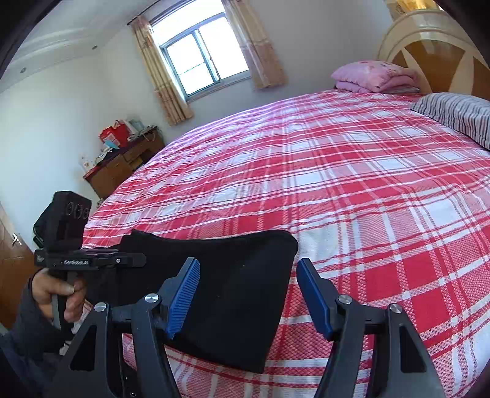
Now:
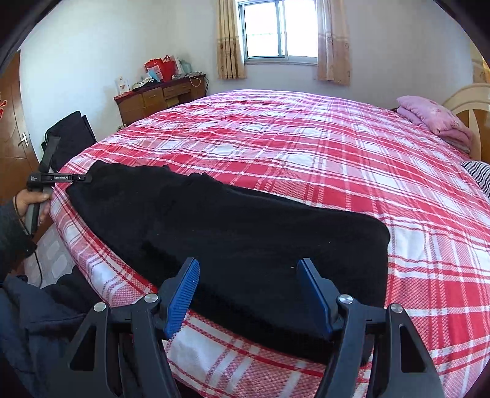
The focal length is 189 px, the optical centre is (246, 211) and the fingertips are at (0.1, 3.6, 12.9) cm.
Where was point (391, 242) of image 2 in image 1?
[298, 249]
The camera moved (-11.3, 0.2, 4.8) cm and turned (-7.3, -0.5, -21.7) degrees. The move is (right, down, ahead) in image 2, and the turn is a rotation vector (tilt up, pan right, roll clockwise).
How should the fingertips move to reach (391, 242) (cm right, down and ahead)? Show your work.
In image 1: (298, 249)
Lens distortion: too large to triangulate
Depth by eye: about 15.5 cm
Right of the camera: about 15.4 cm
Down from the camera: about 3.3 cm
Offset = (right, down, depth) - fingertips = (15.4, 3.3, 15.5) - (0.1, 3.6, 12.9) = (15.3, -0.3, 2.6) cm
If I closed now, would that point be between the fingertips? no
